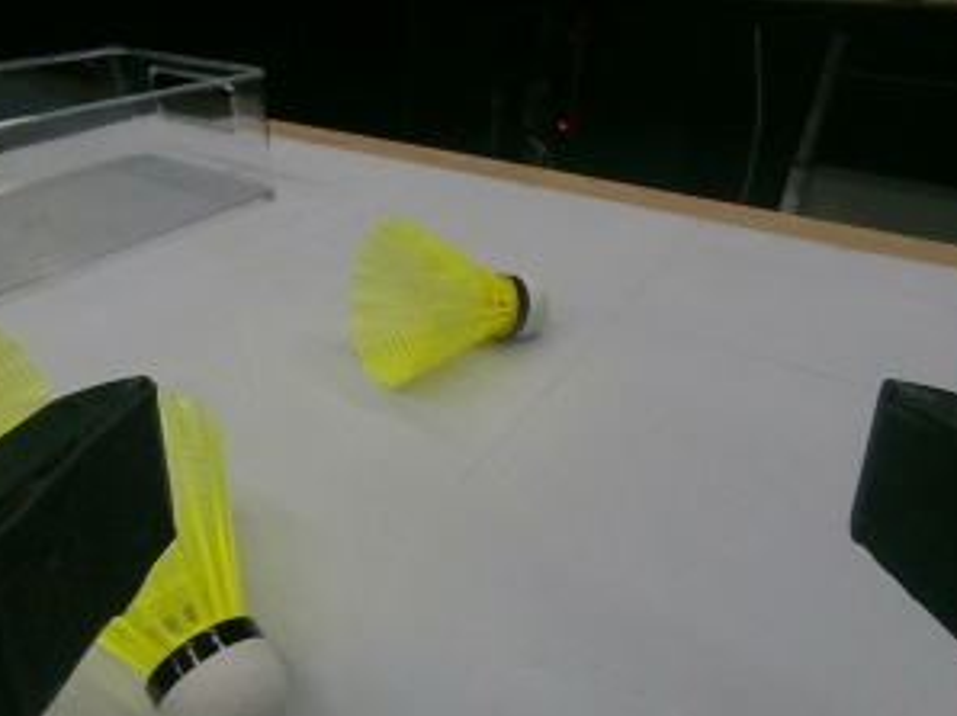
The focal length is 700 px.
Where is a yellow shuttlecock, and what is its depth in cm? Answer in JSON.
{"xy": [431, 303], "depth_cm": 27.2}
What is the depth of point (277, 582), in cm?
19.5
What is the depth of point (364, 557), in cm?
20.3
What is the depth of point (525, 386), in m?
0.28
